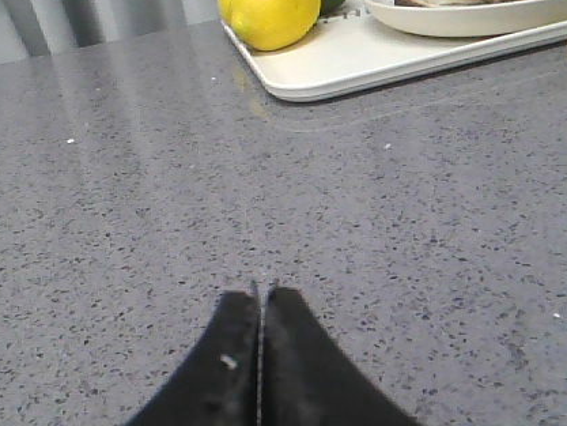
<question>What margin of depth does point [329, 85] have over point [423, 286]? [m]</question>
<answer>0.168 m</answer>
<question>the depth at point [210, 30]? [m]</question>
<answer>0.638 m</answer>
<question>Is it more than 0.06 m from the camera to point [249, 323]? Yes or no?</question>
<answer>yes</answer>
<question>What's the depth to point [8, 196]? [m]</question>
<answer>0.372 m</answer>
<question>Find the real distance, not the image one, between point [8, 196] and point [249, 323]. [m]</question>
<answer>0.306 m</answer>
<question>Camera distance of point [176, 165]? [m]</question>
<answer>0.369 m</answer>
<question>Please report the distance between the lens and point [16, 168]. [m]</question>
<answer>0.407 m</answer>
